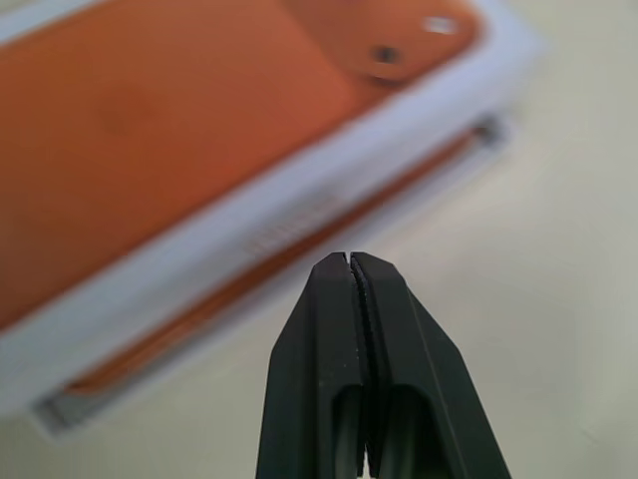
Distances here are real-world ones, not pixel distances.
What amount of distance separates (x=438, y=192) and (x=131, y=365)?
125 millimetres

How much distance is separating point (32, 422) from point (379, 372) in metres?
0.124

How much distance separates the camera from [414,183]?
148 millimetres

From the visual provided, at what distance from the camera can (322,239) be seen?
0.137 metres

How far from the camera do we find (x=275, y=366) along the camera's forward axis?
0.209 ft

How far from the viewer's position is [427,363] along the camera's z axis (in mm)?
61

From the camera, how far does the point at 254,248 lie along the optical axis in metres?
0.124

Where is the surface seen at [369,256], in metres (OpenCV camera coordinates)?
(0.012, 0.004, 0.086)

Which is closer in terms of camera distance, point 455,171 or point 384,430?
point 384,430

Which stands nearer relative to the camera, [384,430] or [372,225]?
[384,430]

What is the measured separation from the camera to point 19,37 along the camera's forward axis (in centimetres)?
12.9

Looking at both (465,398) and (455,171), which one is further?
(455,171)

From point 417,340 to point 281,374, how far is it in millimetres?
22

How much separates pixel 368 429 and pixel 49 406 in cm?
11.5

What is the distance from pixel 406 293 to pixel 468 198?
0.314 ft

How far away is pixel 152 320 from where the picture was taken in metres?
0.122

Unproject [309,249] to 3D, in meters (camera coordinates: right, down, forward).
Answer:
(-0.002, 0.004, 0.136)

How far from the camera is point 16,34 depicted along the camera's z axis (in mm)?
132

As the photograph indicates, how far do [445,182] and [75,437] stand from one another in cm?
15.6

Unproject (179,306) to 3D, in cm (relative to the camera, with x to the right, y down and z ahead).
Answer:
(-4.3, 2.2, 12.5)

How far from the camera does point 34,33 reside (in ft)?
0.427
